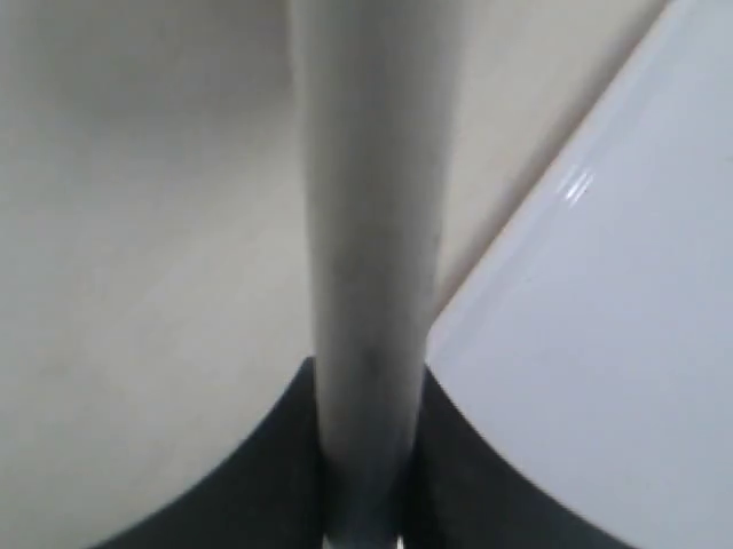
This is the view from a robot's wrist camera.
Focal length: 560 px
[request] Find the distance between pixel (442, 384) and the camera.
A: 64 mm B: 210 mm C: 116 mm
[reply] B: 210 mm
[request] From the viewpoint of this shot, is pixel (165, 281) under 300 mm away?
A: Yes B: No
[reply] A: Yes
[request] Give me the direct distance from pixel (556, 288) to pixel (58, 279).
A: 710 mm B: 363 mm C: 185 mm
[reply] C: 185 mm
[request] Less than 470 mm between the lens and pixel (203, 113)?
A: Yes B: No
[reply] A: Yes
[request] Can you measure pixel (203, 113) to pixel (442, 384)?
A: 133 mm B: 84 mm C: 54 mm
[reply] A: 133 mm
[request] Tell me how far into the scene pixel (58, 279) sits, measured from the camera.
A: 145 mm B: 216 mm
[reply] B: 216 mm
